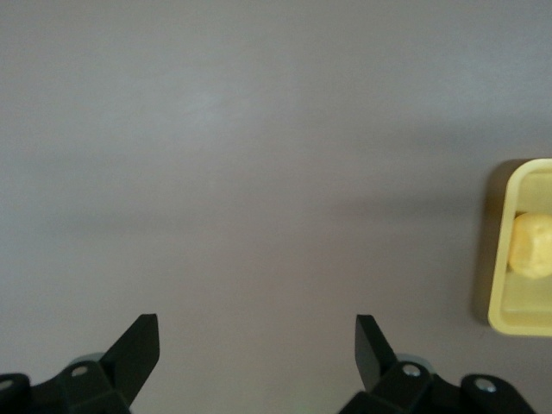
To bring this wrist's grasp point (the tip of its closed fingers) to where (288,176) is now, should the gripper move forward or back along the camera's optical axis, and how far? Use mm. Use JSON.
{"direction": "forward", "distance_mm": 328}

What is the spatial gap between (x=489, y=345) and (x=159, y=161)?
585mm

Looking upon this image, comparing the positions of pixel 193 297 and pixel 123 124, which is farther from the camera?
pixel 193 297

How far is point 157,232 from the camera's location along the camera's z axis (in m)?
0.54

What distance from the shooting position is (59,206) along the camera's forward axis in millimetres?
552

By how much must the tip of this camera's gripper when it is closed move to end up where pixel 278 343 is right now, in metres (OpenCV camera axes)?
(0.010, 0.163, 0.400)

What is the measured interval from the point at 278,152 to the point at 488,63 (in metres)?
0.29

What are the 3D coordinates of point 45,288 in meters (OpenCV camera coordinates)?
(-0.422, 0.141, 0.598)

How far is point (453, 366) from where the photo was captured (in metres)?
0.53

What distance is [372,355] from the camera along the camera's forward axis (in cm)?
12.2

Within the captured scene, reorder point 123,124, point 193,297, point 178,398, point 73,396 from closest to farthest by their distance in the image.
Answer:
point 73,396 < point 123,124 < point 193,297 < point 178,398

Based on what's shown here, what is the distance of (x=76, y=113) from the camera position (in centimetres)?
50.8

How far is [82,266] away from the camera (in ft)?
1.89

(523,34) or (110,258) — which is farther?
(110,258)

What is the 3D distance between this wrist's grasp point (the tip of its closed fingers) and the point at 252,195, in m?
0.35

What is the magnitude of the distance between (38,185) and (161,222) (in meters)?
0.22

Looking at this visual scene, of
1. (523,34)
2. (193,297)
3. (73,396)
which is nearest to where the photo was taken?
(73,396)

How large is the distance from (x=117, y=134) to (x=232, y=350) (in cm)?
40.2

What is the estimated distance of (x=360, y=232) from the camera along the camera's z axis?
49.9 centimetres

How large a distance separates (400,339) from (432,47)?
0.43 metres

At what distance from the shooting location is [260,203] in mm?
508

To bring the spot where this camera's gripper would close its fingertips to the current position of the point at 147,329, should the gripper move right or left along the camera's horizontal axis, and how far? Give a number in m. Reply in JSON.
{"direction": "left", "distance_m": 0.044}

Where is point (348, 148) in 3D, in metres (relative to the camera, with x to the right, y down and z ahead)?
(0.098, -0.087, 0.472)

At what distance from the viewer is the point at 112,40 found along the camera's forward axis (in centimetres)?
47.3

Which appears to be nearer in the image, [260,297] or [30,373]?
[260,297]

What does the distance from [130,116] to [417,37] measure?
41.4 centimetres

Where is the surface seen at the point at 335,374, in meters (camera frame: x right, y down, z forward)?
(0.097, 0.279, 0.565)
